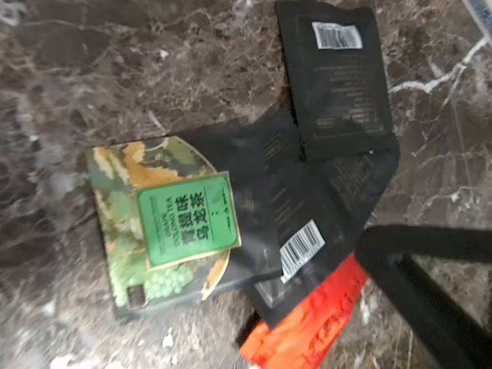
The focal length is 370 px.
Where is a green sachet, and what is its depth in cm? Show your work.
Position in the image: (168, 225)
Edge pixels: (102, 233), (270, 204)
Size in pixels = √((270 − 102)² + (233 − 204)²) = 170 px
True size ≈ 8.9 cm
Distance from the camera = focal length × true size ÷ size in pixels = 370 × 8.9 ÷ 170 = 19.4 cm
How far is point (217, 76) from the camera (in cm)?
19.9
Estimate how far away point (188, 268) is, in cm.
18.6
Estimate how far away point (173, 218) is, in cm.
18.2
